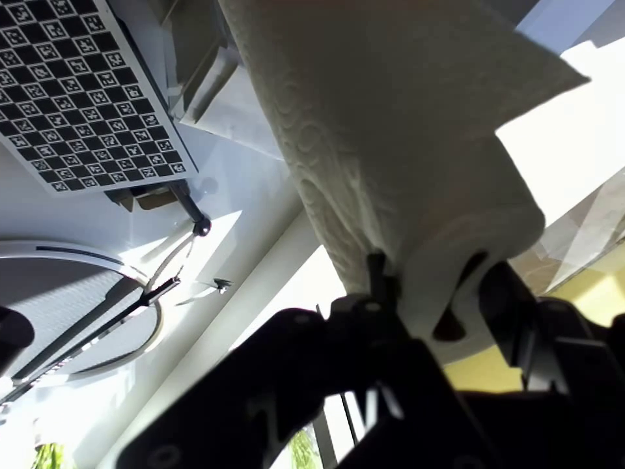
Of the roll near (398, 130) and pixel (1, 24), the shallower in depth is the roll near (398, 130).
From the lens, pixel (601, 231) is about 3217 mm away.
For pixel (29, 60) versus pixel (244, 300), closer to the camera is pixel (29, 60).
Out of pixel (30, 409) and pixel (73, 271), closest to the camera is pixel (73, 271).
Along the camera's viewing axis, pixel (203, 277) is 968 mm out.
